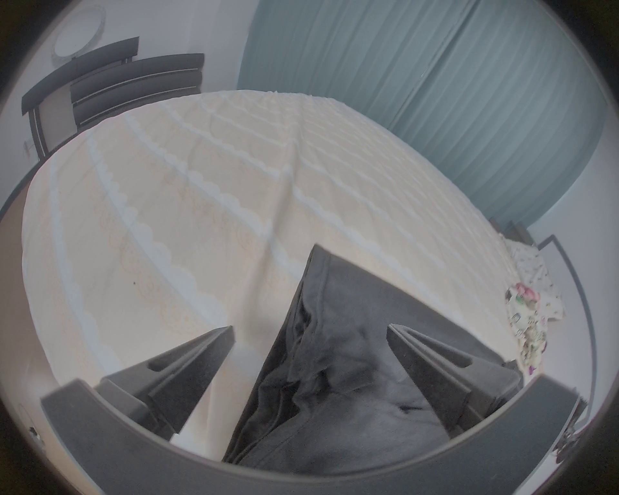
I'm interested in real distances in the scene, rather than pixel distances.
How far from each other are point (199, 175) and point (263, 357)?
0.600 ft

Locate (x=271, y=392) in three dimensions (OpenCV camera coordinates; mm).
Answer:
(-22, 86, 79)

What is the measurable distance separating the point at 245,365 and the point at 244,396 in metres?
0.02

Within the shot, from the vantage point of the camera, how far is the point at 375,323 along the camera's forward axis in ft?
0.42

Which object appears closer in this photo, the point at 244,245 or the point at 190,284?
the point at 190,284

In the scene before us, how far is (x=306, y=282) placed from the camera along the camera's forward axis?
0.431 feet

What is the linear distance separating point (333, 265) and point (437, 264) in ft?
0.64

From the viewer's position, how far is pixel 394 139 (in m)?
0.73

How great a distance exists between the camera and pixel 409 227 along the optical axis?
0.24 metres

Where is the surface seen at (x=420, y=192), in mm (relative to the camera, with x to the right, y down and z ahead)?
(291, -144, 376)

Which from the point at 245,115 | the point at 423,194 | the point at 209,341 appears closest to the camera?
the point at 209,341

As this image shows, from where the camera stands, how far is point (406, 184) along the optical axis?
358 mm

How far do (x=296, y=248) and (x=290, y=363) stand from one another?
91mm

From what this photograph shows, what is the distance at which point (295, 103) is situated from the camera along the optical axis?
438 mm

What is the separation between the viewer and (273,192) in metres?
0.17

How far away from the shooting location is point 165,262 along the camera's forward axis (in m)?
0.10

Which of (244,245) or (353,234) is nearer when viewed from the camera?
(244,245)

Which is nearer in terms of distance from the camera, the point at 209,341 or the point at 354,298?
the point at 209,341

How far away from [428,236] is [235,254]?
30.3 cm

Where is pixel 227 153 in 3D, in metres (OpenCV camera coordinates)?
(-0.108, -0.124, 0.189)

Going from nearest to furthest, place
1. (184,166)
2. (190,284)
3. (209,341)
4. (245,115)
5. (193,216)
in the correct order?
(209,341), (190,284), (193,216), (184,166), (245,115)

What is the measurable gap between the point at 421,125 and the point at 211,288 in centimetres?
159.9

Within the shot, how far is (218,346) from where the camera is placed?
7.2 centimetres
